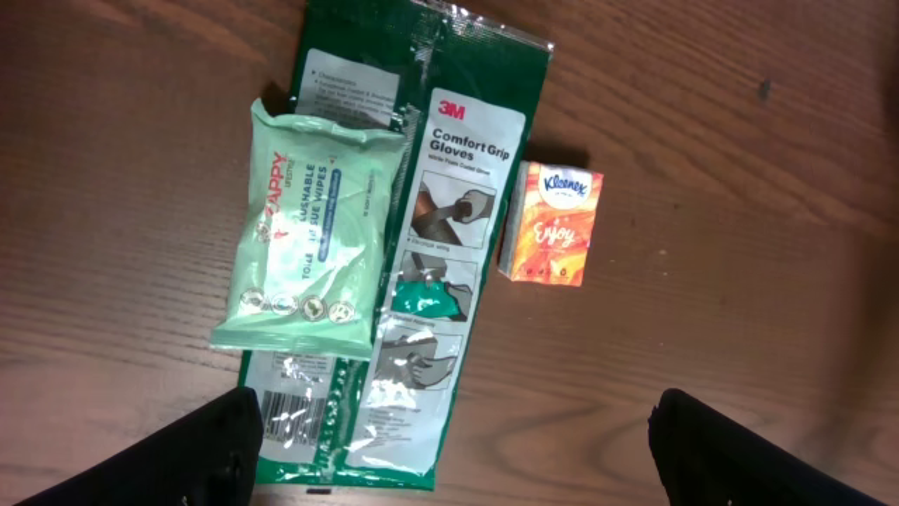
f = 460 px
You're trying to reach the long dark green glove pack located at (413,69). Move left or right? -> Left for the long dark green glove pack located at (413,69).
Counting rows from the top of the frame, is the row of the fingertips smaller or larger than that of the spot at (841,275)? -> The row number is larger for the fingertips.
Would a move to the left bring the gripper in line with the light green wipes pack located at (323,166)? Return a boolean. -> true
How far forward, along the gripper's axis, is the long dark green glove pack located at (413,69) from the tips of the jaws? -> Roughly 198 millimetres ahead of the tips.
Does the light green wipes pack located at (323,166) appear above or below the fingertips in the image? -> The light green wipes pack located at (323,166) appears above the fingertips in the image.
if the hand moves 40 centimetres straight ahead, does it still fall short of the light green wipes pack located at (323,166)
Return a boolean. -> false
